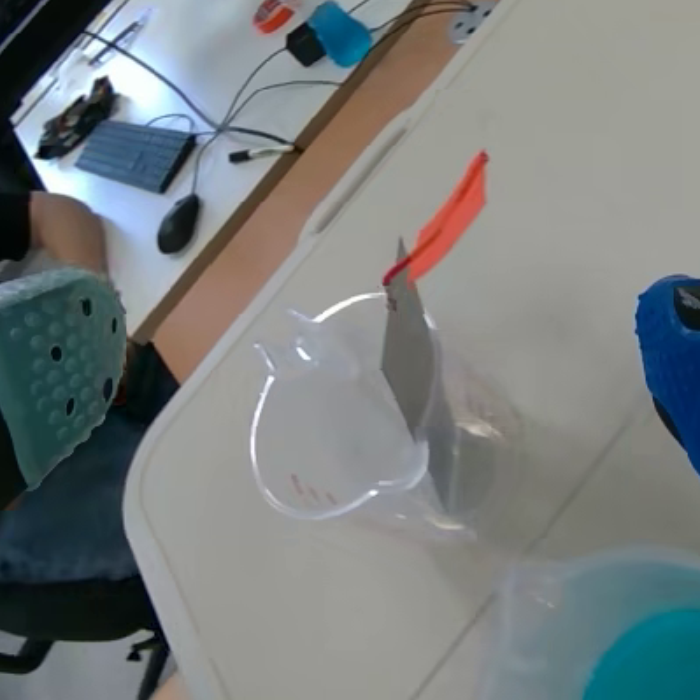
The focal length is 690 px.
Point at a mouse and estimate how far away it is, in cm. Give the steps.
Pixel: (179, 223)
Edges: (165, 254), (194, 196)
Apparent size = sqrt((194 - 165)**2 + (254 - 196)**2) = 65 px
Actual size ~ 9.8 cm
Distance = focal length * actual size / apparent size = 690 * 9.8 / 65 = 104.0 cm
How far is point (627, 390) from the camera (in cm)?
30.3
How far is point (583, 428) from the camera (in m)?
0.30
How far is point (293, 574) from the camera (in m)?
0.35
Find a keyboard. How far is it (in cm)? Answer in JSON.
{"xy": [137, 155], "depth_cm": 123.4}
